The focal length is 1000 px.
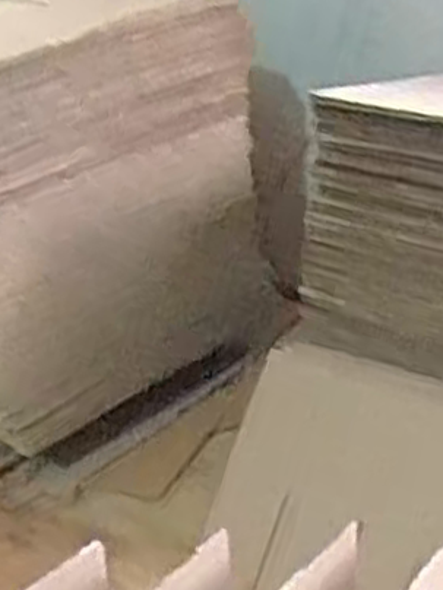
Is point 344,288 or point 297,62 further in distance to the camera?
point 297,62

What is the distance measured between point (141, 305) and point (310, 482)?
295 millimetres

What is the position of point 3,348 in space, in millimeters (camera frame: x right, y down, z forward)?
(-193, 47, 884)

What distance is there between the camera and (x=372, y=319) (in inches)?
31.17

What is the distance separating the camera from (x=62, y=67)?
33.12 inches

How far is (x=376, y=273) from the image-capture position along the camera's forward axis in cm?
77.9

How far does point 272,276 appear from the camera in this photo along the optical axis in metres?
1.065

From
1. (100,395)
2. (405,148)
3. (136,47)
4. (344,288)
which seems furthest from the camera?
(100,395)

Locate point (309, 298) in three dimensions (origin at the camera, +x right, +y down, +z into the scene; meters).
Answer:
(0.071, 0.004, 0.826)

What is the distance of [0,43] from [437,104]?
424mm

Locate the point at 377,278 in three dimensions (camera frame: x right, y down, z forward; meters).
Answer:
(0.119, -0.012, 0.780)

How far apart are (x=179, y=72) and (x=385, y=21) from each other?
303mm

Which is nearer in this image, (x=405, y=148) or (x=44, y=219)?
(x=405, y=148)

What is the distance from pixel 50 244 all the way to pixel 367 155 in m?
0.314

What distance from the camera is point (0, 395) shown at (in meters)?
0.906

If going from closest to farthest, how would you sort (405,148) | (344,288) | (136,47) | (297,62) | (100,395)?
1. (405,148)
2. (344,288)
3. (136,47)
4. (100,395)
5. (297,62)

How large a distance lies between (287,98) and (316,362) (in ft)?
1.467

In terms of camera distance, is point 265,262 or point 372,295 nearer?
point 372,295

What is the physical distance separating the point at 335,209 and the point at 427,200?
0.085 m

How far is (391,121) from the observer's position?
72.0cm

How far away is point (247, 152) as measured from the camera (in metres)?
0.997

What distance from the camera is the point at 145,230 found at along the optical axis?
98.1cm

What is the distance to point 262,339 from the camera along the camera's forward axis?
109.3cm
